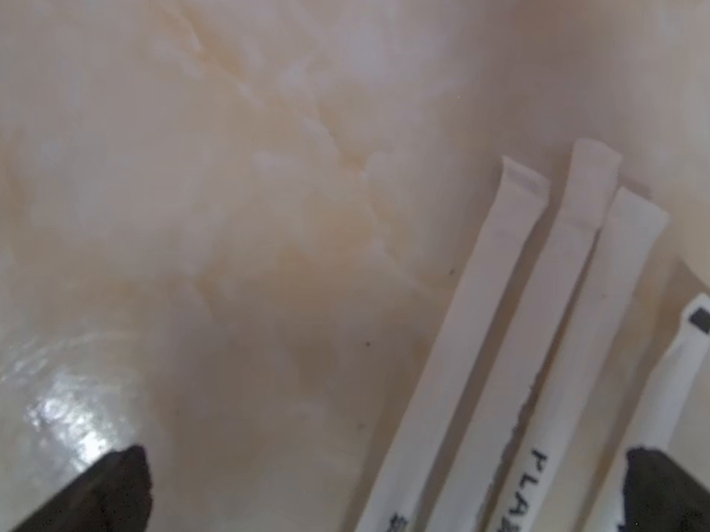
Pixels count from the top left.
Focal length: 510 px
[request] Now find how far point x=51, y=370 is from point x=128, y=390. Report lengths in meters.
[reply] About 0.017 m
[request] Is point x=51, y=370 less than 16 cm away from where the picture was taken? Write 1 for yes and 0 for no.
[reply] 1
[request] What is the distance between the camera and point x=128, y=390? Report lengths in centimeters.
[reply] About 12.0 cm
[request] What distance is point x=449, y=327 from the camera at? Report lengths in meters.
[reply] About 0.120 m
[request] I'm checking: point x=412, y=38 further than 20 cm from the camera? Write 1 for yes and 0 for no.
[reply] 0
